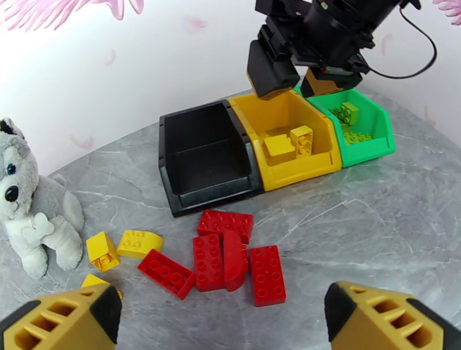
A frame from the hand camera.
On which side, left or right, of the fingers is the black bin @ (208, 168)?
left

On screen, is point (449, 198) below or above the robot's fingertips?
above

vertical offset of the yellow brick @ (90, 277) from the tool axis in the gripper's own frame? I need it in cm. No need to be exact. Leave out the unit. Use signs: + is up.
-13

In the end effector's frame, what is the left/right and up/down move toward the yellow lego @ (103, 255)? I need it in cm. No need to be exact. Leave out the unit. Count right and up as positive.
[-15, -12]

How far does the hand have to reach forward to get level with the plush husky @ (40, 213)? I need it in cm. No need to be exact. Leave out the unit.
14

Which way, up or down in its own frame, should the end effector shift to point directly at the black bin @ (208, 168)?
down

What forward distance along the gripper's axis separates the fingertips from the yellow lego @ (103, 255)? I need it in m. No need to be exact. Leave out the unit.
0.13

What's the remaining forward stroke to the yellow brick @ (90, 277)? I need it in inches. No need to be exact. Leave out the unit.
4

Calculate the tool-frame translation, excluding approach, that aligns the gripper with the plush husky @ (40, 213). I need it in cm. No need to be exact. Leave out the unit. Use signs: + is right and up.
[-24, -7]

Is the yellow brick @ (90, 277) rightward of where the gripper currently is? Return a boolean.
false

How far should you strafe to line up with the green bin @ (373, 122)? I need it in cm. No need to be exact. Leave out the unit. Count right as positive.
+26

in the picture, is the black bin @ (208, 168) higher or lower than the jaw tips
higher

